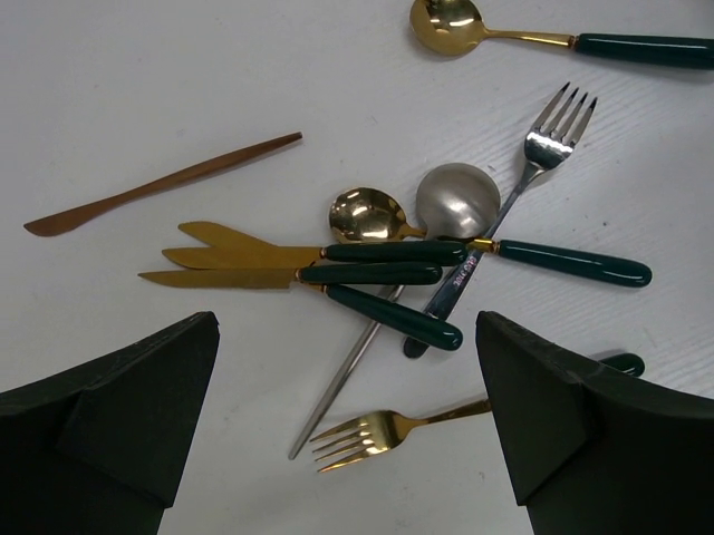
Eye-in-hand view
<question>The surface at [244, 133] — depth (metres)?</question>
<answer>0.290 m</answer>
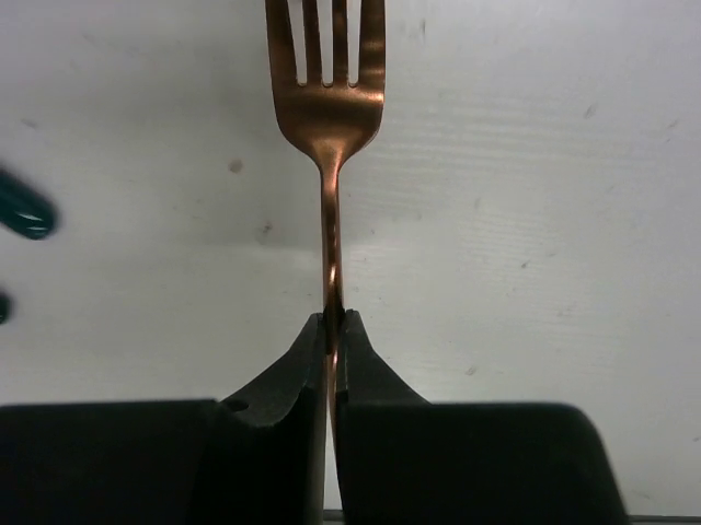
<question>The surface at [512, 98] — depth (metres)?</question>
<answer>0.151 m</answer>
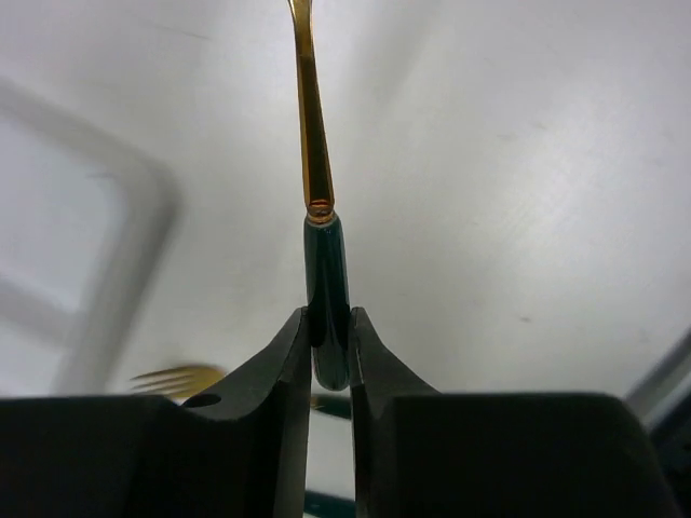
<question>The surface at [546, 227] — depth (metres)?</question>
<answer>0.215 m</answer>
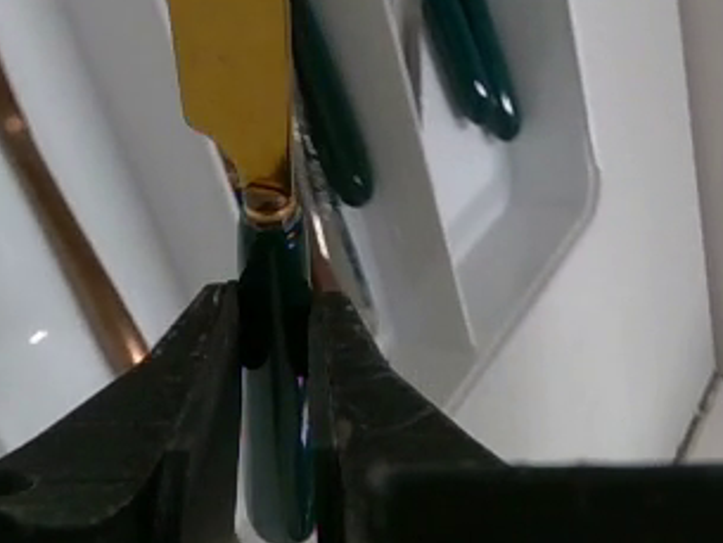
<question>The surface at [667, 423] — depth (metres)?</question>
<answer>0.630 m</answer>
